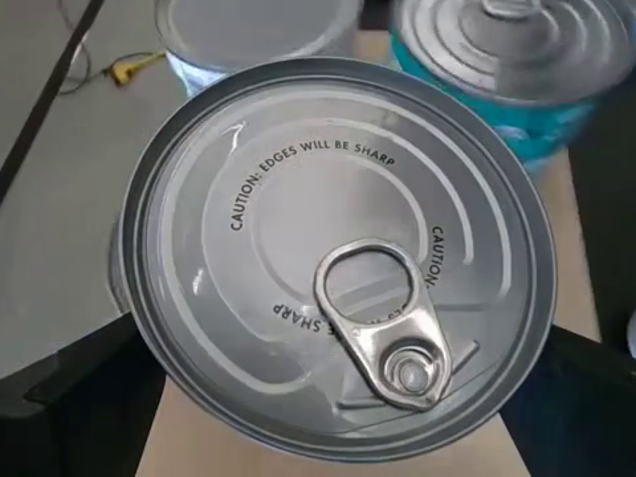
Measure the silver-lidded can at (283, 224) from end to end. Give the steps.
Actual size ≈ 8.3 cm
Endpoints: (152, 140), (522, 378)
Size in the image = sqrt((522 - 152)^2 + (378 - 140)^2) = 440 px
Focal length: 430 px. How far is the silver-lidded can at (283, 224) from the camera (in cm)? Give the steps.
Distance from the camera = focal length * actual size / size in the image = 430 * 8.3 / 440 = 8.1 cm
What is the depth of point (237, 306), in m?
0.08
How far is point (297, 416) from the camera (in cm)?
7.4
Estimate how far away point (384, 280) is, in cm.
8.0
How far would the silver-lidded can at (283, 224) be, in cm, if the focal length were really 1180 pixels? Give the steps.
Distance from the camera = focal length * actual size / size in the image = 1180 * 8.3 / 440 = 22.3 cm
